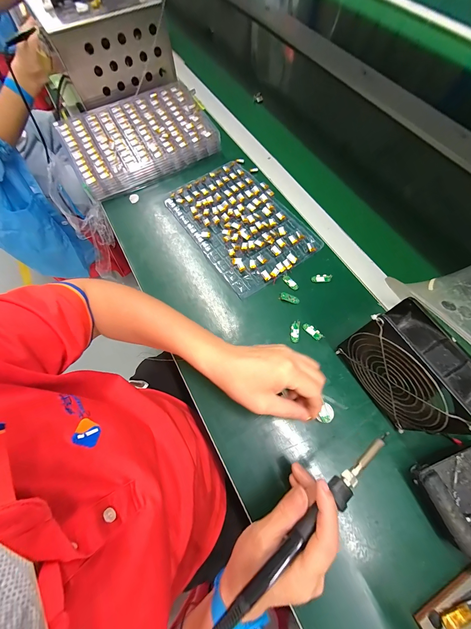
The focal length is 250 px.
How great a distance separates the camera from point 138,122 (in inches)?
18.76

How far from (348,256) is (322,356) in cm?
17.5

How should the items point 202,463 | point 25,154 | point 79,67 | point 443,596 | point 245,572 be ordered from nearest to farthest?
1. point 245,572
2. point 443,596
3. point 202,463
4. point 79,67
5. point 25,154

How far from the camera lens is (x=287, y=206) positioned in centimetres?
44.0

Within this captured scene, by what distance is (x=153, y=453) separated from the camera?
0.32 m

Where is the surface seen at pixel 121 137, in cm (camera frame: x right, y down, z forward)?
(-21.2, -33.0, 46.2)

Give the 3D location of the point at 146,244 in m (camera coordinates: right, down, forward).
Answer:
(-0.151, -0.119, 0.423)

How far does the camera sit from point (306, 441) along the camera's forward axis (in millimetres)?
301

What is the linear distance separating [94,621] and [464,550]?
32.6 centimetres

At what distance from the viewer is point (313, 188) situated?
57.6cm

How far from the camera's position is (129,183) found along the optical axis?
45.9cm

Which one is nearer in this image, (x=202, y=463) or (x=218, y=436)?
(x=218, y=436)

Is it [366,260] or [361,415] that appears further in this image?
[366,260]

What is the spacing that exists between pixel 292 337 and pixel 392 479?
0.643ft

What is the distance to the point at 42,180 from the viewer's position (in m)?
0.75

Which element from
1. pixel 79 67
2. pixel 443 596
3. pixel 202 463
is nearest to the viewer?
pixel 443 596

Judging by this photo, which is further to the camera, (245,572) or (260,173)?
(260,173)

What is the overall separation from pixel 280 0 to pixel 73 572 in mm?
2010

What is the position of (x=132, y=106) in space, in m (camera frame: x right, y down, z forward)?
(-0.200, -0.406, 0.484)

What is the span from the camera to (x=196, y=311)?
0.37 meters

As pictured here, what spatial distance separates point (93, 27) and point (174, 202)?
0.30m

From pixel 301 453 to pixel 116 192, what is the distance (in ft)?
1.71

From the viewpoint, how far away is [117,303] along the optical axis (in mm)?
298
